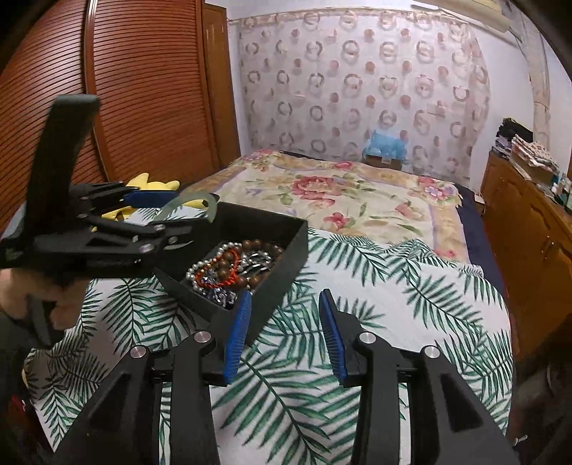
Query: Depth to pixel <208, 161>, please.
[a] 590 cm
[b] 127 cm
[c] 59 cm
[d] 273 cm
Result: b
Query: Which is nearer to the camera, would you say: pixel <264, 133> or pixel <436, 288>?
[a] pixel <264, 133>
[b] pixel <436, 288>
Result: b
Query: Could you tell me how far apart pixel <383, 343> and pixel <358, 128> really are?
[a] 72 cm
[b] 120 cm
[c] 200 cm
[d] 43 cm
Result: c
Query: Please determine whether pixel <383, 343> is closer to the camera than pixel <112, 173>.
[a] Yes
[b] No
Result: a
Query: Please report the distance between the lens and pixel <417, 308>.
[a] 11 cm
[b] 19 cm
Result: b
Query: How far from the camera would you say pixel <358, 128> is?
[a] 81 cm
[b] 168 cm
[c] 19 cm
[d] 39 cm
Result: b
